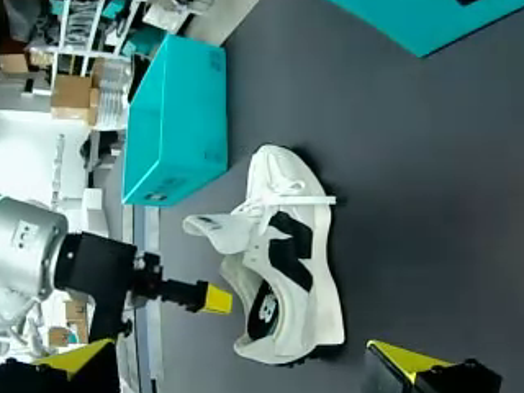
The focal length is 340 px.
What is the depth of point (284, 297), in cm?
37.1
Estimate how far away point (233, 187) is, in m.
0.649
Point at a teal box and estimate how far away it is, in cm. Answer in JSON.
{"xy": [177, 112], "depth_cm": 62.6}
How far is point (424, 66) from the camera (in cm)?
29.6
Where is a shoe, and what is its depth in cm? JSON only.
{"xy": [272, 239], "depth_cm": 39.6}
